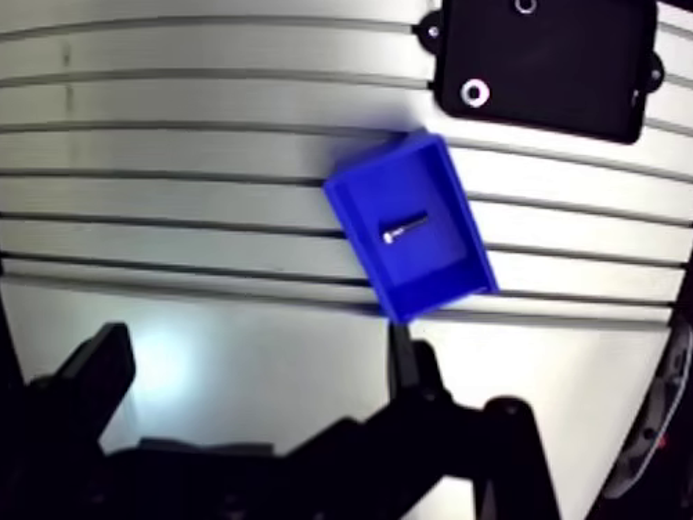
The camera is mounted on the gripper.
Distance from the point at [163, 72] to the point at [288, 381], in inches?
~13.6 in

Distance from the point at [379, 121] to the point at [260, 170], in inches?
~4.7 in

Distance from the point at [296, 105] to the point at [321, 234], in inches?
~5.1 in

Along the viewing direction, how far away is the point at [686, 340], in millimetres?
~536 mm

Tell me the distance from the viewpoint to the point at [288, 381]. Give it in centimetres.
~56.9 cm

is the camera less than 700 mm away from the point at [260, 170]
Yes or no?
yes

